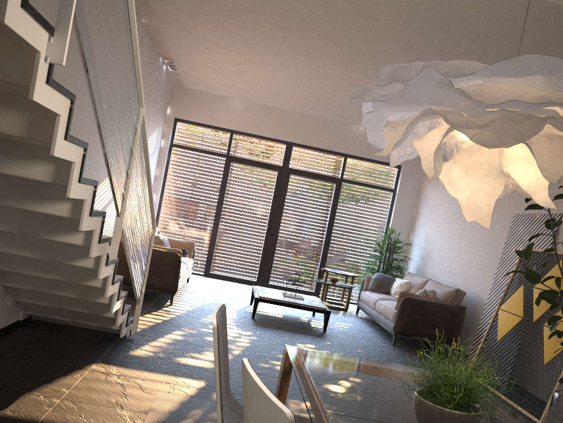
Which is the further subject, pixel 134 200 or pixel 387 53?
pixel 387 53

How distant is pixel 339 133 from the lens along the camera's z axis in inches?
401

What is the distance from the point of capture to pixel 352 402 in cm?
192

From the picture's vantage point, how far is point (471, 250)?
24.8 feet

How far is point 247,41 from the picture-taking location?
644cm

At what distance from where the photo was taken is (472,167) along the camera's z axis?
5.43 ft

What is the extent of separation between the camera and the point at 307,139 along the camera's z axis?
10.1 meters

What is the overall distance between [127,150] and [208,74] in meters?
5.51

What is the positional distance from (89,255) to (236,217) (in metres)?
7.17

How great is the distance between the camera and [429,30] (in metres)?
5.09

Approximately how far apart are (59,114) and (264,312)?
18.6 feet

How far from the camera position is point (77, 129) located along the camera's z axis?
5.09 m

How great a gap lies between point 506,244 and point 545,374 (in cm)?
212

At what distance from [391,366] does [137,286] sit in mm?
2606

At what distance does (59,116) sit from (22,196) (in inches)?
32.4

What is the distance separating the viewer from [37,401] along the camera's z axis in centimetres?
302

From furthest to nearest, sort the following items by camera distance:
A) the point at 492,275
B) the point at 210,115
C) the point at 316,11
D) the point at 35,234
1. the point at 210,115
2. the point at 492,275
3. the point at 316,11
4. the point at 35,234

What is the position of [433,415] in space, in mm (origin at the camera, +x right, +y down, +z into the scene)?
(519, 694, 1728)

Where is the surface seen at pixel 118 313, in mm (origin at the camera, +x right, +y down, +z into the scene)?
(-1341, 839, 4192)

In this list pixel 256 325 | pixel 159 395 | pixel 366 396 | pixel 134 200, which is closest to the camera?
pixel 366 396

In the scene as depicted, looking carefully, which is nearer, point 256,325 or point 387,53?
point 387,53

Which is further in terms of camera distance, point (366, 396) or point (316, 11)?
point (316, 11)

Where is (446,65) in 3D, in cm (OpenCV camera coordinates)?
(48, -43, 155)
